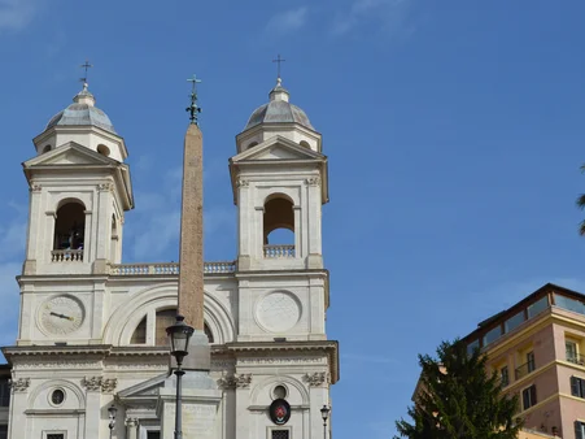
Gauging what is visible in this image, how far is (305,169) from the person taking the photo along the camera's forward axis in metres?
72.7

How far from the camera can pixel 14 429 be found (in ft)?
219

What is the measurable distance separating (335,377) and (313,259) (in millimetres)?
5885

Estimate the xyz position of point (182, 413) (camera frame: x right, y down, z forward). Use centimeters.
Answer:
(-284, 500, 3859)

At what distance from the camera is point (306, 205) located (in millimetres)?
71809

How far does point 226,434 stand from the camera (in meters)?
66.8

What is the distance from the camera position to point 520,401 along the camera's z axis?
6922 centimetres

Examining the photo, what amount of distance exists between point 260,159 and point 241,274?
20.3 ft

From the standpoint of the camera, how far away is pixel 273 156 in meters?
72.9

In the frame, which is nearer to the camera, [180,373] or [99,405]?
[180,373]

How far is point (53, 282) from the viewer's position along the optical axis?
69.9 metres

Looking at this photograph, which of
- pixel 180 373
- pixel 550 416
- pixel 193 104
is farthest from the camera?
pixel 550 416

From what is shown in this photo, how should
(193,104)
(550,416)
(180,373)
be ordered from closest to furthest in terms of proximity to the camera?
1. (180,373)
2. (193,104)
3. (550,416)

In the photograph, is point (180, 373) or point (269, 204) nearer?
point (180, 373)

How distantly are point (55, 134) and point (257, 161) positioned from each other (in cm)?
1018

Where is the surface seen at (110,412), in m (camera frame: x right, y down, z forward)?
(-7.86, 8.34, 64.89)

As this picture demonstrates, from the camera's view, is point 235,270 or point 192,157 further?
point 235,270

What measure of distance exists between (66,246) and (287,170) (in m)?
11.6

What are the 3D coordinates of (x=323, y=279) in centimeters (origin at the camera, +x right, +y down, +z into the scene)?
(145, 282, 6986)

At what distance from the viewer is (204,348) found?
4109 cm

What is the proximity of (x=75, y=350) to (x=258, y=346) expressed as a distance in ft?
27.2

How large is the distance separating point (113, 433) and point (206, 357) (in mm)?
26902

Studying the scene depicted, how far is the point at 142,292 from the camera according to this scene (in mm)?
70380
